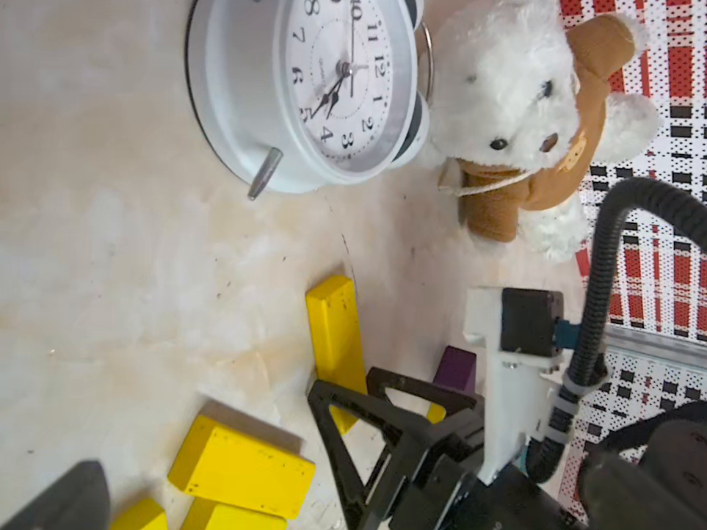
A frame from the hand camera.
how far is the small purple block located at column 454, row 371 in front of gripper along the direction its pointing
A. 26 centimetres
B. 45 centimetres
C. 15 centimetres
D. 8 centimetres
A
How far sideways must you move the gripper to be aligned with the small purple block located at column 454, row 371?
A. left 9 centimetres
B. right 9 centimetres
B
